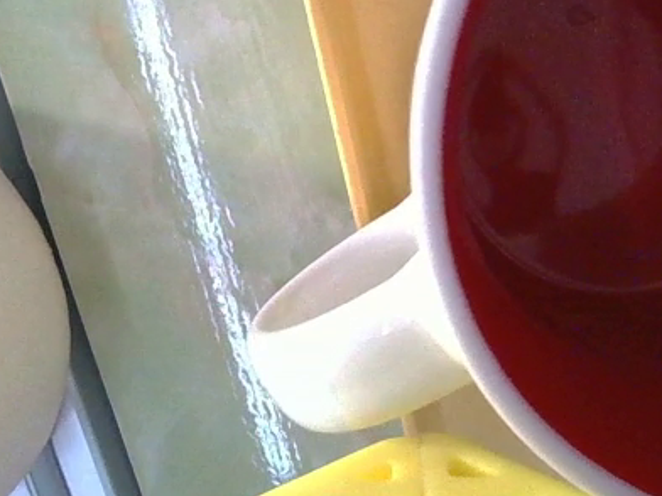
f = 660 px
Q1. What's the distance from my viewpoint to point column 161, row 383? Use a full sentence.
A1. Point column 161, row 383 lies at roughly 6.2 inches from the camera.

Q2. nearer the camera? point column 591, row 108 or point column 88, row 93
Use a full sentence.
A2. Comparing point column 591, row 108 and point column 88, row 93, the smaller distance from the camera belongs to point column 591, row 108.

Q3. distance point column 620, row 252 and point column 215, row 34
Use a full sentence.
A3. Taking depth into account, point column 620, row 252 and point column 215, row 34 are 3.8 inches apart.

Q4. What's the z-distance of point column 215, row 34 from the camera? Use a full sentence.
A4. Measured from the camera, point column 215, row 34 is 5.4 inches away.

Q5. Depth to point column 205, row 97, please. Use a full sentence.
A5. The distance from the camera to point column 205, row 97 is 5.6 inches.

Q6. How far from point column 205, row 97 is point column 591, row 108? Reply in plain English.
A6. Straight-line distance, point column 591, row 108 to point column 205, row 97: 3.1 inches.

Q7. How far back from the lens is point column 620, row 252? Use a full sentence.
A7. The distance between the lens and point column 620, row 252 is 5.1 inches.

